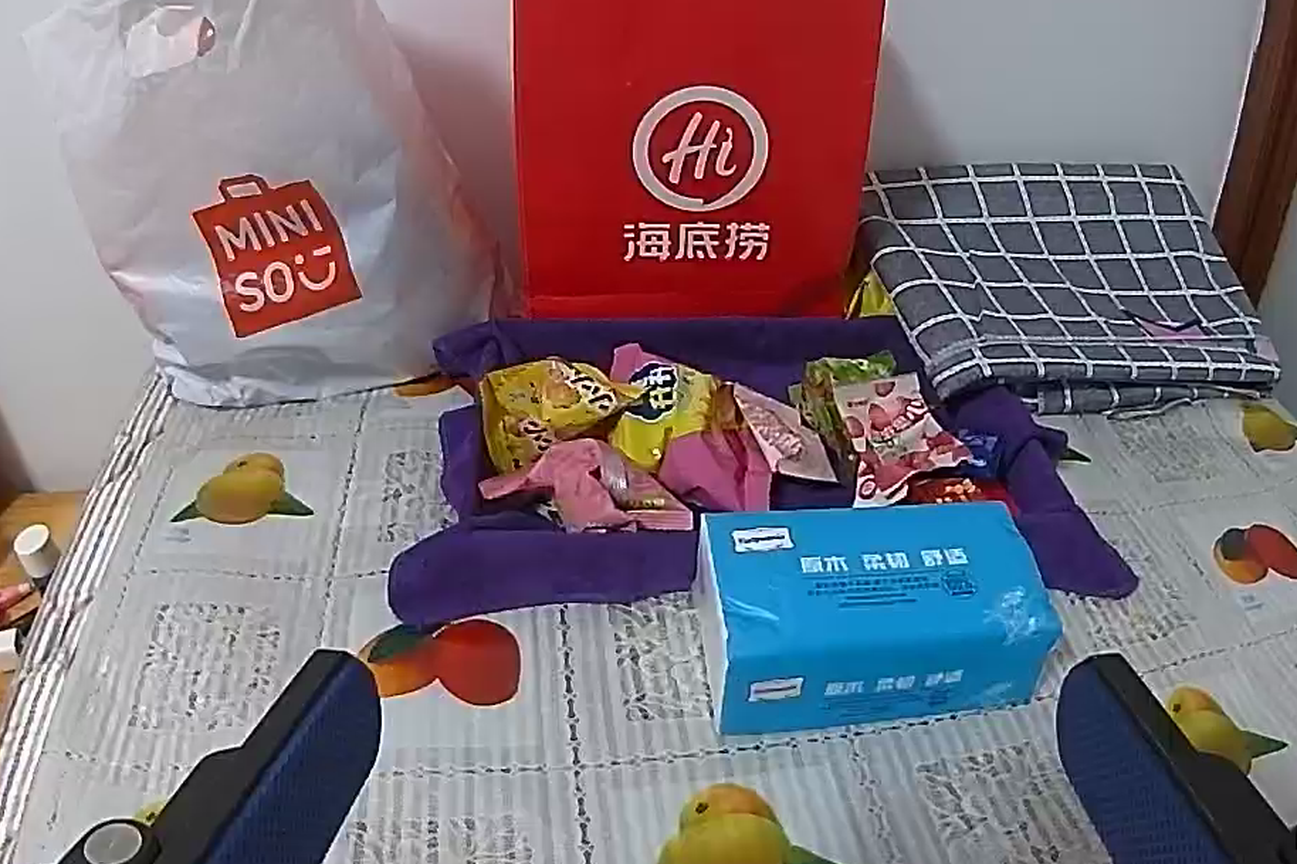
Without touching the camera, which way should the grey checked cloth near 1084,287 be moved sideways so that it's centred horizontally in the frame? left
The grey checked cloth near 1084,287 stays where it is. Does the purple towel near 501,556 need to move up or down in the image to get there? up
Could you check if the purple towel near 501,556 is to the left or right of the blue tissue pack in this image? left
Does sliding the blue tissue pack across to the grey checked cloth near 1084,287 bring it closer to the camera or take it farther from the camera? farther
